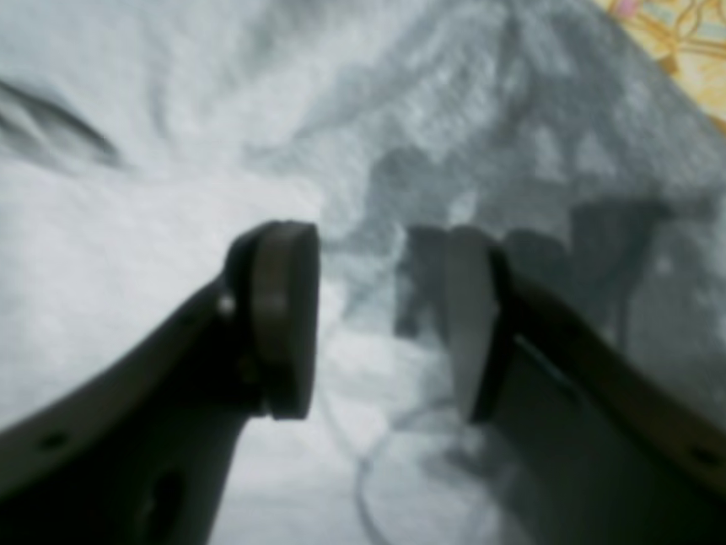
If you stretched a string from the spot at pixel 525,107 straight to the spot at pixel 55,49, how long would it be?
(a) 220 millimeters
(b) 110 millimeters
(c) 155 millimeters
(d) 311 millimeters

a

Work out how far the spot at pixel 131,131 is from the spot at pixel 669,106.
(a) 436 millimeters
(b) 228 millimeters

b

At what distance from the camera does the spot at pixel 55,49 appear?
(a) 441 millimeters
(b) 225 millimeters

b

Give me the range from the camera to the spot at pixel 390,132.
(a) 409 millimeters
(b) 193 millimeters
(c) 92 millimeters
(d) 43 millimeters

b

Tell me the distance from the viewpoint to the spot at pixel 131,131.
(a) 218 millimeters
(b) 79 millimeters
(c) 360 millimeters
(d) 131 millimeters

a

